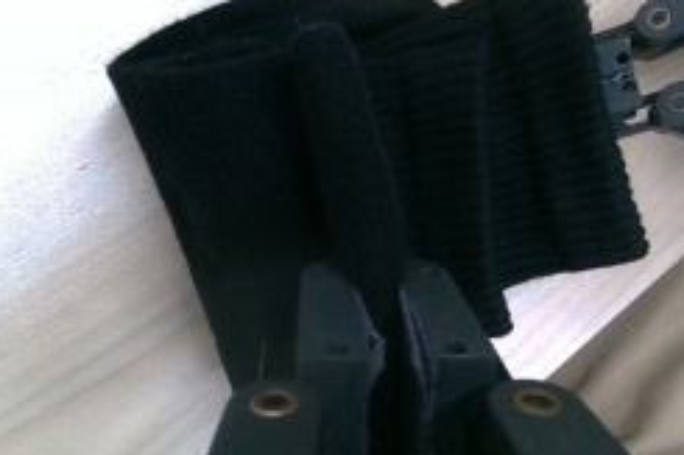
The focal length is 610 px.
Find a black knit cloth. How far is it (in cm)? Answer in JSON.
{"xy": [372, 129], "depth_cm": 9.2}
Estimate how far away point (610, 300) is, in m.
0.202
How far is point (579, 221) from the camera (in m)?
0.141
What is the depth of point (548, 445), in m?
0.063
